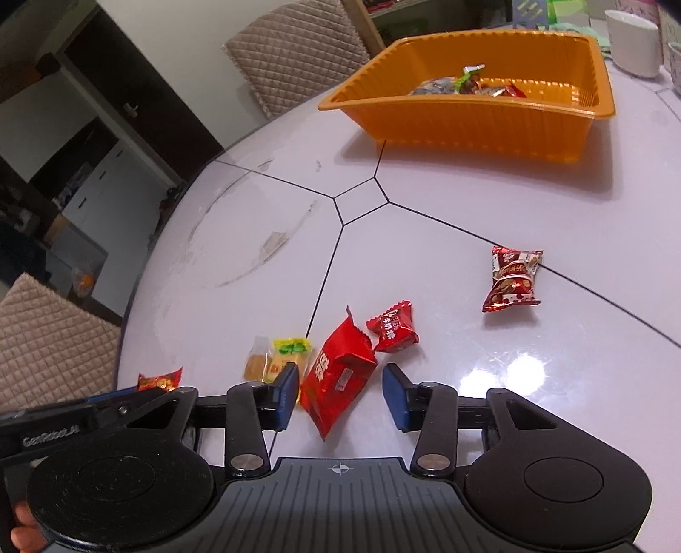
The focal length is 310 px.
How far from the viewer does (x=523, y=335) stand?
16.2 cm

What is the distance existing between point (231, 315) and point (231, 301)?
17 millimetres

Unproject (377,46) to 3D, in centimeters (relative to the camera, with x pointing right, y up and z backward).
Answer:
(12.1, 79.4, -79.1)

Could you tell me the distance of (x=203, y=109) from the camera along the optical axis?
1152mm

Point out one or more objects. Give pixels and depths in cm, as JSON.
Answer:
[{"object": "large red packet", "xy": [336, 378], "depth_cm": 17.1}]

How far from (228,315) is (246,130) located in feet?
4.312

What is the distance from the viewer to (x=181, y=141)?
254.7 cm

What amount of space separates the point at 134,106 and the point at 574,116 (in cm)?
333.4

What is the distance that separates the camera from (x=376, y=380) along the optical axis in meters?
0.191

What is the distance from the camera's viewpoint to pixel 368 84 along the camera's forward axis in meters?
0.315

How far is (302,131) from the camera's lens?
0.438m

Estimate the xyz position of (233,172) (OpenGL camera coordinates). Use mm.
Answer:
(-173, 199, -473)

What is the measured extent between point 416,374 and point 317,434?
2.88 inches

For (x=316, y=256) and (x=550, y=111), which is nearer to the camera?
(x=550, y=111)

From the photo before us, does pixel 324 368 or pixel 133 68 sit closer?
pixel 324 368

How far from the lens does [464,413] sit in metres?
0.084

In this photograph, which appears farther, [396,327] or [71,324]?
[71,324]

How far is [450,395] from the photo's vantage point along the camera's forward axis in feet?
0.288
